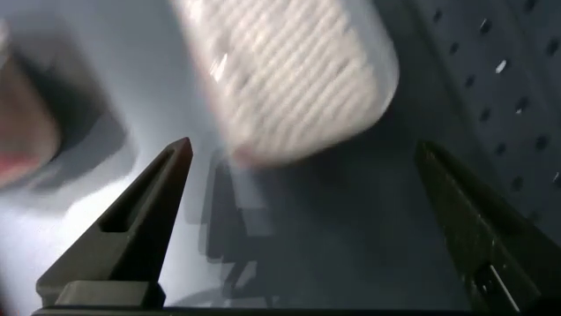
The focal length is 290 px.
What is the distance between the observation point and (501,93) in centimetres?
18.1

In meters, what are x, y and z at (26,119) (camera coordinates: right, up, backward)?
(-0.115, 0.017, -0.131)

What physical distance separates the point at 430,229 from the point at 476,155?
0.07 m

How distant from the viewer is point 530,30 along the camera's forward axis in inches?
6.12

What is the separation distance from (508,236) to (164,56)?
17.8 centimetres

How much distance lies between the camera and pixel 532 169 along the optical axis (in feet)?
0.60

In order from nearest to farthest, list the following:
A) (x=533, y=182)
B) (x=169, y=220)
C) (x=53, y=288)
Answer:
(x=53, y=288), (x=169, y=220), (x=533, y=182)

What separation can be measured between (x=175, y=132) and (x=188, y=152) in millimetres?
48

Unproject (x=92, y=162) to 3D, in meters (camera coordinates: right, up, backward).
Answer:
(-0.100, -0.003, -0.153)

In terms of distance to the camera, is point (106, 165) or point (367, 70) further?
point (106, 165)

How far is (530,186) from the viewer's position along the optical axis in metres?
0.19

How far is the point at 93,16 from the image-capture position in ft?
0.54

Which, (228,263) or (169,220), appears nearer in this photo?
(169,220)

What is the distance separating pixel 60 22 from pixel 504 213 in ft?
0.73

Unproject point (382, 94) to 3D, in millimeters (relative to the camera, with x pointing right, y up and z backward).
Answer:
(38, 23, -107)

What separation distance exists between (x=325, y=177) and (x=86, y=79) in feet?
0.48

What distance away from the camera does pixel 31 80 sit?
0.15 metres

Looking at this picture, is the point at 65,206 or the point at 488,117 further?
the point at 488,117

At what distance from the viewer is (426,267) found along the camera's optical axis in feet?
0.63

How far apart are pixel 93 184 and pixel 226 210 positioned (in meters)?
0.07

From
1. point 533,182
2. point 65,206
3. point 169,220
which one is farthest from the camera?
point 533,182

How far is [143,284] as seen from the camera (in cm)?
6.5

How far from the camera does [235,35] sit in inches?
3.99
